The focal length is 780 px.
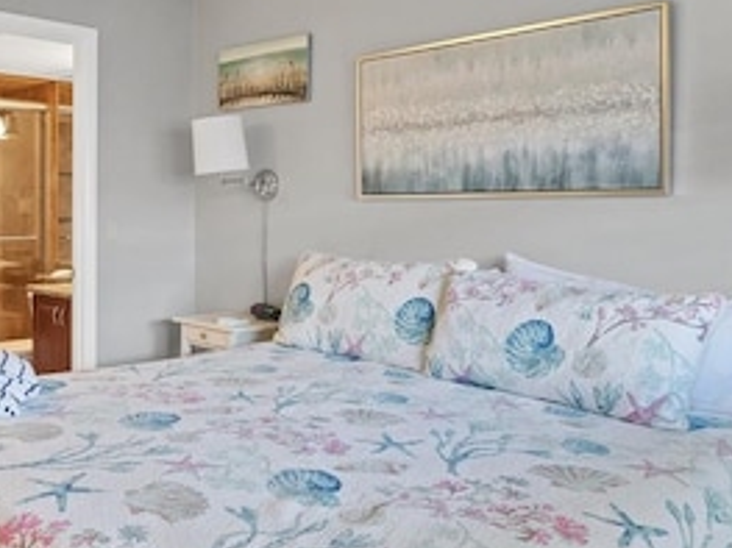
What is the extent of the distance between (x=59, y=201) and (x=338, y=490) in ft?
17.1

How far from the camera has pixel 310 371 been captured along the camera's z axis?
260 centimetres

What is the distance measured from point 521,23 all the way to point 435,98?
0.43 meters

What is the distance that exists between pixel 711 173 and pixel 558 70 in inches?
23.9

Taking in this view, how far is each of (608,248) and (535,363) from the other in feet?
2.18

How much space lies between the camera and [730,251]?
104 inches

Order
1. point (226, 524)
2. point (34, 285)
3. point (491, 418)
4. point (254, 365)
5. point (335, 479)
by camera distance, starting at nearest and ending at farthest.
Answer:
point (226, 524) < point (335, 479) < point (491, 418) < point (254, 365) < point (34, 285)

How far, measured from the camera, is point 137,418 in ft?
6.40

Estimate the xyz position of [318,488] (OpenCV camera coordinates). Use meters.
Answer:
(-0.11, 0.42, 1.58)

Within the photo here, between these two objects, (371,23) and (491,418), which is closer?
(491,418)

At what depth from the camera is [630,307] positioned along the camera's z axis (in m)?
2.37

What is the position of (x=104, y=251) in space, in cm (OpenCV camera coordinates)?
(-133, -11, 375)

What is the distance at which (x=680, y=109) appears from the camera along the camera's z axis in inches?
106

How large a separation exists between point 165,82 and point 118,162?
538 mm

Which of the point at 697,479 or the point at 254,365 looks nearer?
the point at 697,479

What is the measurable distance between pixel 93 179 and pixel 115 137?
248mm

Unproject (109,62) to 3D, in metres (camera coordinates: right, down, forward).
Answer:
(-1.30, -1.07, 3.71)

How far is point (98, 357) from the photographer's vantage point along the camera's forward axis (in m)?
3.76

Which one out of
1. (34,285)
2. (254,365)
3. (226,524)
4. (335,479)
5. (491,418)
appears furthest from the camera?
(34,285)

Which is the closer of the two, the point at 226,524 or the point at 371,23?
the point at 226,524

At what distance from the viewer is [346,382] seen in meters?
2.47

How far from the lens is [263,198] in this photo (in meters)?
3.87

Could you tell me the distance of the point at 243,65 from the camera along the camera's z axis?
388 centimetres
